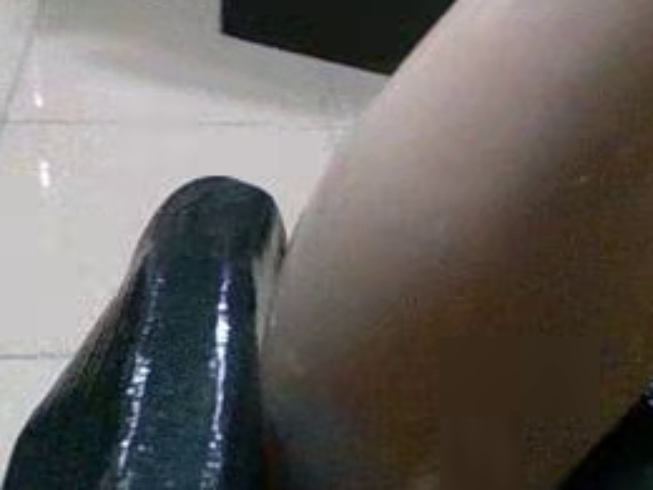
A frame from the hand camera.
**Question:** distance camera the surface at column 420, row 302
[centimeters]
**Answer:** 5.8 centimetres

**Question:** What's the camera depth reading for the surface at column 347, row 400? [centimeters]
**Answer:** 6.2 centimetres

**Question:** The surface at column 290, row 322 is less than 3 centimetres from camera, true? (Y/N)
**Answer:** N

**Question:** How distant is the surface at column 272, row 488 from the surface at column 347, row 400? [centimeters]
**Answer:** 0.9 centimetres

